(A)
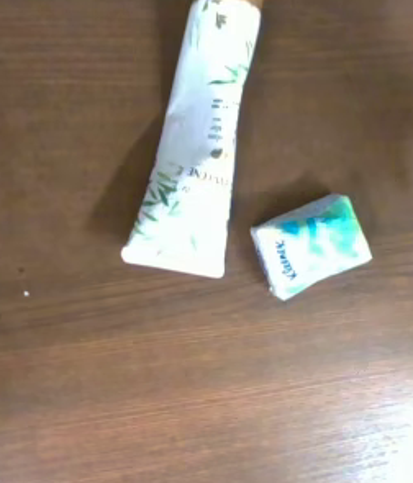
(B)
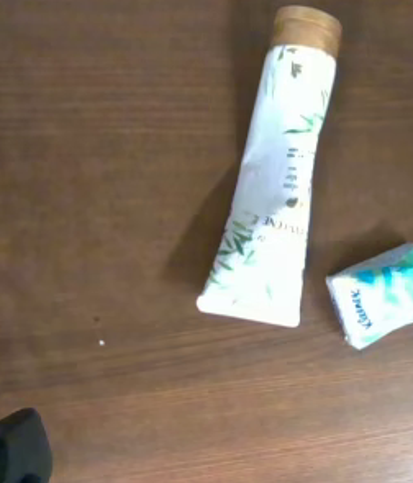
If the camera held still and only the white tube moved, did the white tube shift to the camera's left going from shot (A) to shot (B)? no
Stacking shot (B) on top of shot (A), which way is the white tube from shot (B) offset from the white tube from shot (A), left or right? right
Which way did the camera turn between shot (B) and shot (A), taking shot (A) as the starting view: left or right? left
